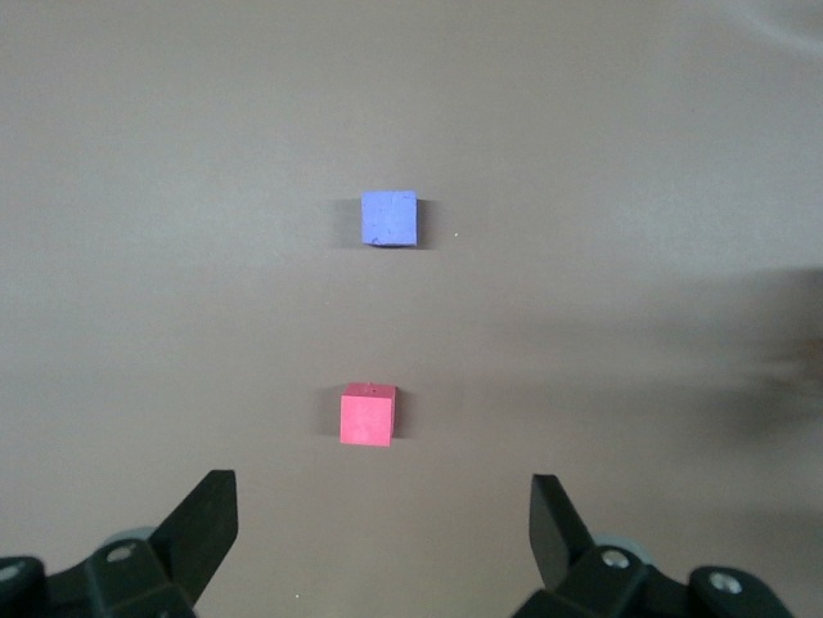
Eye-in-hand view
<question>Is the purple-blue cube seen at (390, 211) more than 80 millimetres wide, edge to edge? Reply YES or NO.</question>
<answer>NO.</answer>
